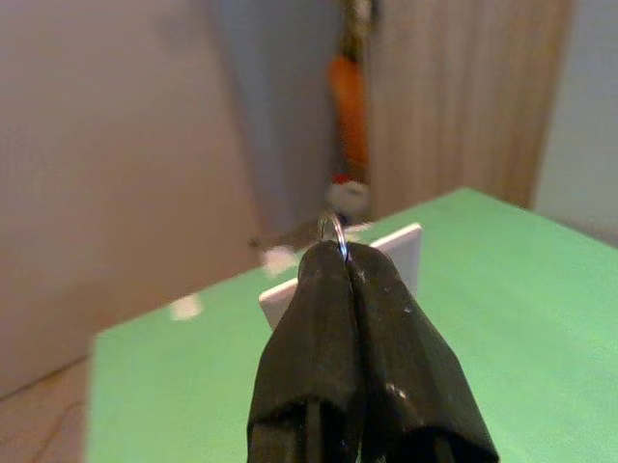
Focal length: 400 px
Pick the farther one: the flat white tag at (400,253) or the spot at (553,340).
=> the spot at (553,340)
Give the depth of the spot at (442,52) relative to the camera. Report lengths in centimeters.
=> 73.8 centimeters
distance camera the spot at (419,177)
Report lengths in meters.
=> 0.896 meters
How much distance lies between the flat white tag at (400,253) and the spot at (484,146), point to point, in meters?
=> 0.712 meters
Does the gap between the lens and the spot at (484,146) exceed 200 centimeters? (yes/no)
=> no
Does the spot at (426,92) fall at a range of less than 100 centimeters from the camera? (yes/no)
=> yes
